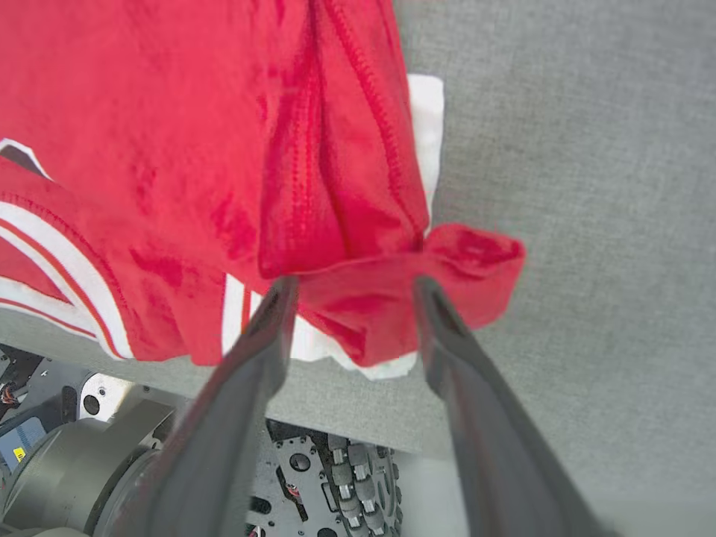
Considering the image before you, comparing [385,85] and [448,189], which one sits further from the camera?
[448,189]

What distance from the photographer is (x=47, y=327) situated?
0.643ft

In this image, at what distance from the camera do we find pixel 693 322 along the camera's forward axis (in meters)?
0.154

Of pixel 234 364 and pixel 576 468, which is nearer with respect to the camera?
pixel 234 364

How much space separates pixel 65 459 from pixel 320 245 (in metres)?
0.382

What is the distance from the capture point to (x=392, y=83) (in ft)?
0.407

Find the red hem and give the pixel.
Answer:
[464, 253]

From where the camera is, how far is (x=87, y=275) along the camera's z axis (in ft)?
0.560

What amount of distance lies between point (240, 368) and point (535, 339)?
13.6 cm

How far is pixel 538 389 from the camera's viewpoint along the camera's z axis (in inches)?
6.63

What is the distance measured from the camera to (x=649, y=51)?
0.443 feet

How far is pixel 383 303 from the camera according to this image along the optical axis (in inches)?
5.38

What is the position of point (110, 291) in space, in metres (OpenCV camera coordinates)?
(-0.120, 0.011, 0.171)

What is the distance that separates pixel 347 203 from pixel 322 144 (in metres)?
0.023

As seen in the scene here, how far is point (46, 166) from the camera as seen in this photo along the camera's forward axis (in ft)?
0.479

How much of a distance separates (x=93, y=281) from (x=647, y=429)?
273mm

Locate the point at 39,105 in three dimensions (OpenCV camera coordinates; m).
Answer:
(-0.134, -0.069, 0.143)
